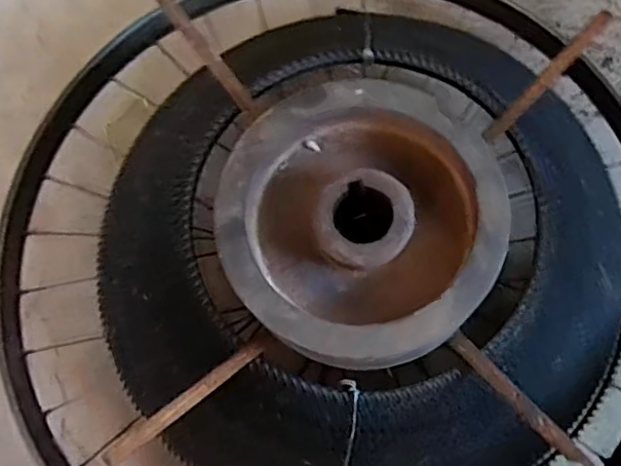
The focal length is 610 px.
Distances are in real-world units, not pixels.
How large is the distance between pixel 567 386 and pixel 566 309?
0.070 m

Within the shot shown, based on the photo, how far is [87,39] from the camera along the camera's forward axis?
0.750m

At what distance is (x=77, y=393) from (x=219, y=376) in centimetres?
28.2

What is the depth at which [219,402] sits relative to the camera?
475mm

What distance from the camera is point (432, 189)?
0.432 metres

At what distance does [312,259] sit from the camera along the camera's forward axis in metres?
0.431

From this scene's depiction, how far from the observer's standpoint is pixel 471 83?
19.13 inches

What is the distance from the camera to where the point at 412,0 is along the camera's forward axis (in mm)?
664

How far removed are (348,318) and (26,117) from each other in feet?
1.641

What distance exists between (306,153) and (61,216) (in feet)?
1.145

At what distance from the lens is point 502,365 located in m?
0.428

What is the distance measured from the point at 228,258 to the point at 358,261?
0.278ft

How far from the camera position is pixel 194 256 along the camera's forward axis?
46.7cm

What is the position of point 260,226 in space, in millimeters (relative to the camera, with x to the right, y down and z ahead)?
(-33, -3, 437)

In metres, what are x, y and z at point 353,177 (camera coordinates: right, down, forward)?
(0.032, -0.037, 0.423)

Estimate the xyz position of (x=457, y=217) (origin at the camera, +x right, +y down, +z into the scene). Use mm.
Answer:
(107, -11, 427)

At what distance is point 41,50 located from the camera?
74.7cm
